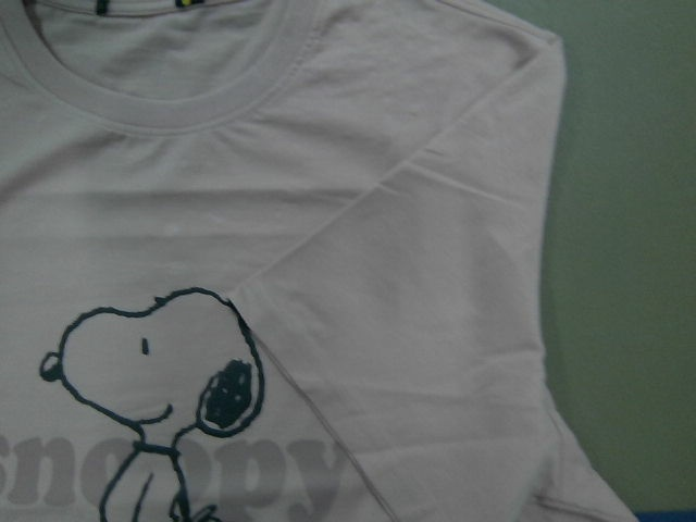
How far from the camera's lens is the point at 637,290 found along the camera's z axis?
25.4cm

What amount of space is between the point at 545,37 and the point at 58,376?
0.316 metres

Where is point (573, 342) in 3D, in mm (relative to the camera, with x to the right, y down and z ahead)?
(113, 42, 254)

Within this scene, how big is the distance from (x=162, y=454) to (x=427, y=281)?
0.164 metres

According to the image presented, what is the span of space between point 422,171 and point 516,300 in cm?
8.2

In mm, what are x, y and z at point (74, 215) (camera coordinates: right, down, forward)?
(-151, -24, 276)

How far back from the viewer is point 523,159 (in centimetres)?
26.2

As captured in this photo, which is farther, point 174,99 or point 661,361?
point 174,99

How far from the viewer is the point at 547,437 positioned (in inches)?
9.79

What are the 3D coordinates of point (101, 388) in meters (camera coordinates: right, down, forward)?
(-0.131, 0.069, 0.266)

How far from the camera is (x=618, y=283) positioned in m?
0.255

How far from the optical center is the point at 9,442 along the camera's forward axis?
0.872 feet

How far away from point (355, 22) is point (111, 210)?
0.550ft

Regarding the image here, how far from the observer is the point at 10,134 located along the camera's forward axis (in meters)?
0.282

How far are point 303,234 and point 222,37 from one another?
0.391 feet

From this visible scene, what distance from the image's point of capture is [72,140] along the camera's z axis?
10.98 inches

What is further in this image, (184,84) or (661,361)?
(184,84)

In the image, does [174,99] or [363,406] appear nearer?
[363,406]

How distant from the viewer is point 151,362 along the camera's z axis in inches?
10.45

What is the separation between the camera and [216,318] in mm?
266

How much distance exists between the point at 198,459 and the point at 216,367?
0.048 meters
